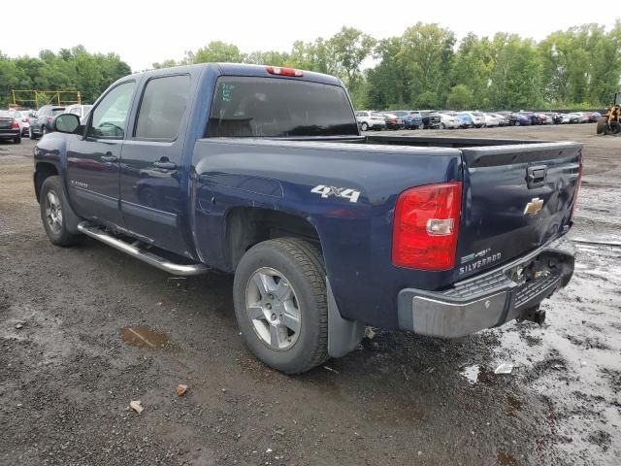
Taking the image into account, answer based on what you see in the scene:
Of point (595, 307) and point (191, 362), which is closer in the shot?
point (191, 362)

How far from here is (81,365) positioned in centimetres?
332

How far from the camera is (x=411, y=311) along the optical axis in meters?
2.49

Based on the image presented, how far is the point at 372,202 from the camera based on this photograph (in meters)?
2.52

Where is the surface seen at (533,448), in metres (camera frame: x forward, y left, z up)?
(2.59, -1.15, -1.11)

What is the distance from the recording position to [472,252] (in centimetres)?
257

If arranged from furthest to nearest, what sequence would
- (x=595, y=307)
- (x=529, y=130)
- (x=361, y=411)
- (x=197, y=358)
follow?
(x=529, y=130) > (x=595, y=307) > (x=197, y=358) > (x=361, y=411)

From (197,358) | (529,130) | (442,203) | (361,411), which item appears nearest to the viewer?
(442,203)

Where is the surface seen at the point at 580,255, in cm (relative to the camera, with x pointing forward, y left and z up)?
(598, -324, -27)

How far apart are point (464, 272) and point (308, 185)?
959mm

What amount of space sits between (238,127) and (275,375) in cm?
185

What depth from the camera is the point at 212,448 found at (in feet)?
8.34

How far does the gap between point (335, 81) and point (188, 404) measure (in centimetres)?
317

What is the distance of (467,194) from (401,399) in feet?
4.43

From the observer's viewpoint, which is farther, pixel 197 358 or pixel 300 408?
pixel 197 358

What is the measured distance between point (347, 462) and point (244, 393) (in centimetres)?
83

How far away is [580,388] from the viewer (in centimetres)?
314

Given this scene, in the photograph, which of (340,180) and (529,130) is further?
(529,130)

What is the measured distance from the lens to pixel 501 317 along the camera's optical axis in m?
2.63

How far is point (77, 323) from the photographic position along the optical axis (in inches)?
155

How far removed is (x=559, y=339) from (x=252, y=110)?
296 cm

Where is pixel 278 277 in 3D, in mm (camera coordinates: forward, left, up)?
(3223, 204, -285)

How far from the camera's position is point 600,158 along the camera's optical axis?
55.4 ft
